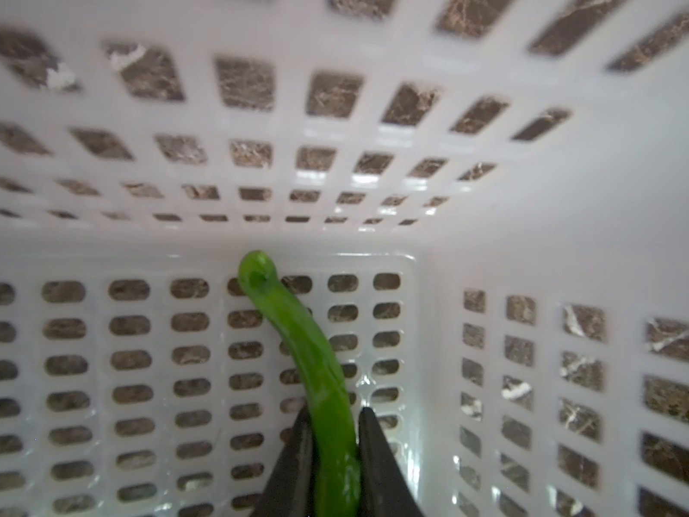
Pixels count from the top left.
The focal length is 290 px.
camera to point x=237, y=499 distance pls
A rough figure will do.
102mm

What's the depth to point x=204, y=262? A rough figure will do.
96mm

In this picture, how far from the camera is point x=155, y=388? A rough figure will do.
93mm

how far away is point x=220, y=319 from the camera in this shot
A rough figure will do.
98mm

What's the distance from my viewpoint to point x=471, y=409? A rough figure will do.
106mm

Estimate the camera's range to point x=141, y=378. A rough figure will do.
91mm

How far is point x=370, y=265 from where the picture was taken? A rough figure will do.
112mm

